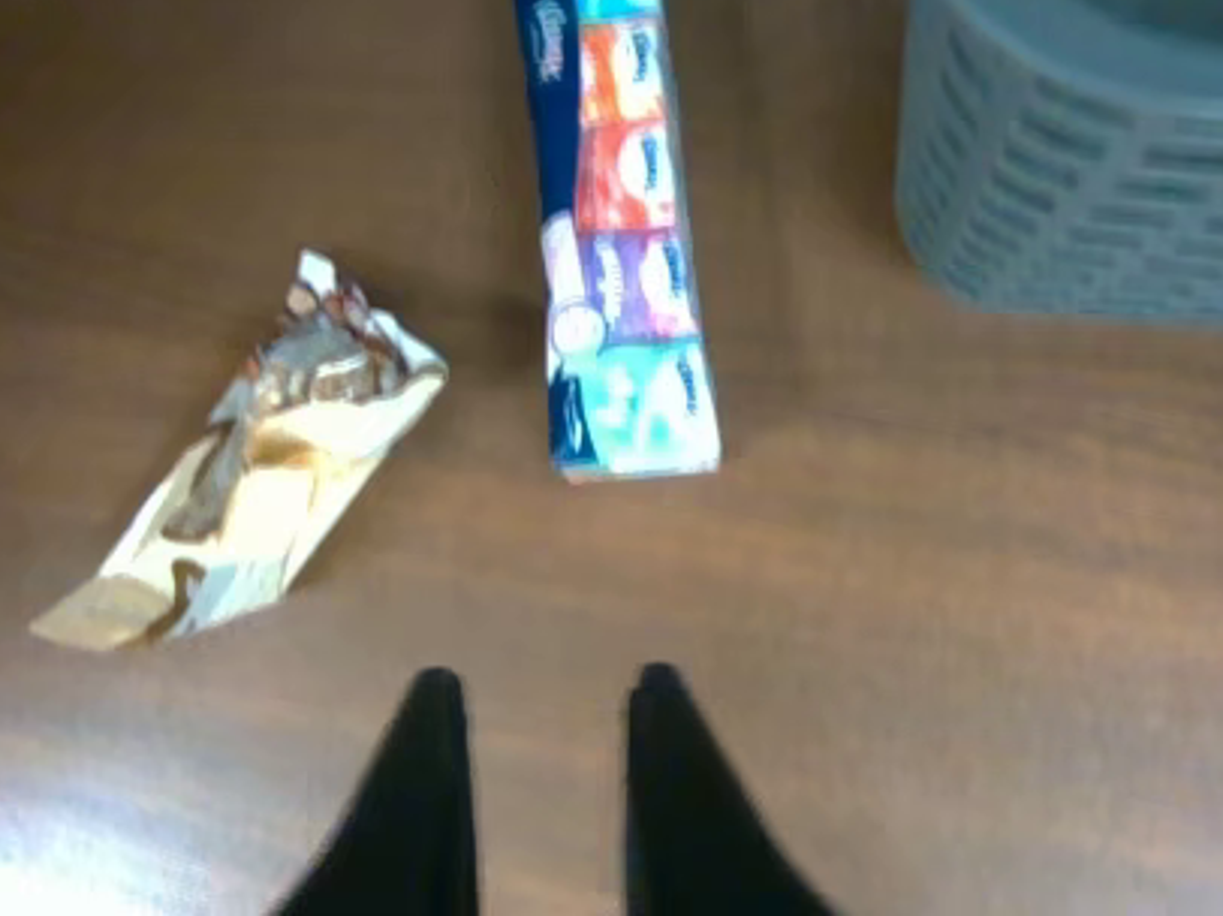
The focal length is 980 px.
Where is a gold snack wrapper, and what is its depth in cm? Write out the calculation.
Position in the image: (338, 384)
Opposite edges: (135, 644), (379, 310)
Apparent size = sqrt((379 - 135)^2 + (644 - 310)^2) = 414 px
Real size: about 18.5 cm
Depth = focal length * real size / apparent size = 980 * 18.5 / 414 = 43.8 cm
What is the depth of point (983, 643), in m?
0.436
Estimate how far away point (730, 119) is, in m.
0.513
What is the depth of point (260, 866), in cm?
45.0
